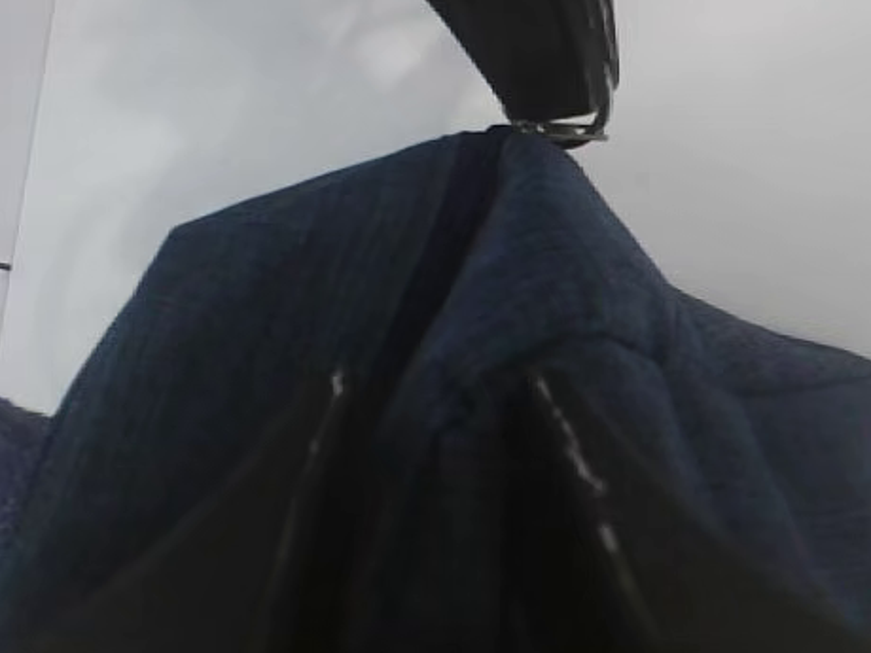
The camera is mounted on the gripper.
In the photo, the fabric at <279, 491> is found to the left of the gripper.
